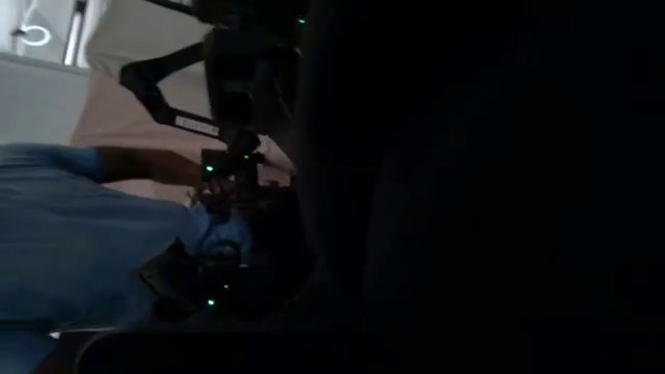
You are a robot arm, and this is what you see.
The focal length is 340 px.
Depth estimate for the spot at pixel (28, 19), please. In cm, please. Estimated at 286 centimetres.
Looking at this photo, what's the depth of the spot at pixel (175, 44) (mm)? Close to 2064 millimetres.
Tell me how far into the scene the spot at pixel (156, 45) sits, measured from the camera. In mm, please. 2024 millimetres from the camera.
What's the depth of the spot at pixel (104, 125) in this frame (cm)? Estimated at 184 centimetres.
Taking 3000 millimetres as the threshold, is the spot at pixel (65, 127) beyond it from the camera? no
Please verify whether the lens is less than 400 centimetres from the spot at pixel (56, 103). yes
